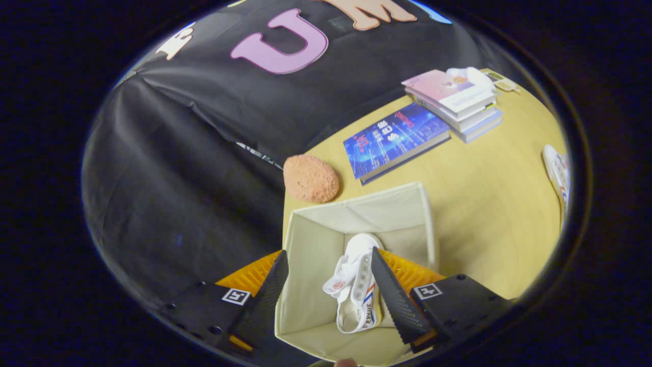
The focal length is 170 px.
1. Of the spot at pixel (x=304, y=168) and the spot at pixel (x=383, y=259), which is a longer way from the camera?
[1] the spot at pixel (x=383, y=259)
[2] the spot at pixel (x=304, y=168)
2
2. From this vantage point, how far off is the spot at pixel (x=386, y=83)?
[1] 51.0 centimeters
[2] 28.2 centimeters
1
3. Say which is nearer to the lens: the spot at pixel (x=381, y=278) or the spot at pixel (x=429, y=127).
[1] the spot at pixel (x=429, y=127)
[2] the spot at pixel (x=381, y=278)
2
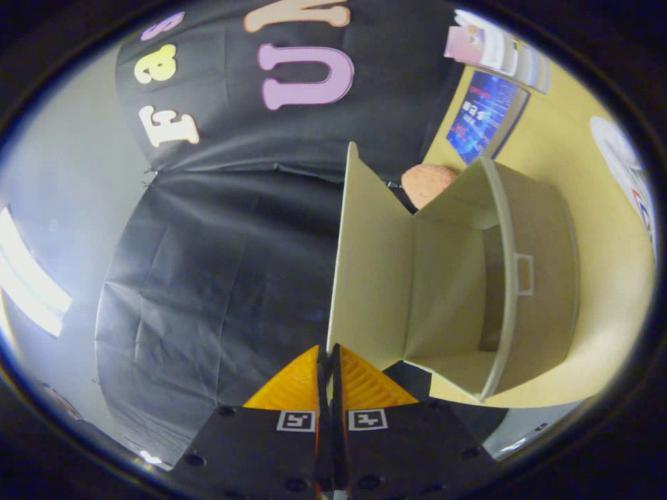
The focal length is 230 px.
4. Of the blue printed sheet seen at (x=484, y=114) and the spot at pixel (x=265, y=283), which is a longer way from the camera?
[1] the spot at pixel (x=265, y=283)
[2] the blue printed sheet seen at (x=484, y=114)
1
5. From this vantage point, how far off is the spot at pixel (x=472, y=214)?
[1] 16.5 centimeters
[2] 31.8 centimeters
2
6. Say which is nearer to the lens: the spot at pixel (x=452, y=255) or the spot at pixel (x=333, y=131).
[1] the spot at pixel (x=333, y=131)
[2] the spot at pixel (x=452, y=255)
2
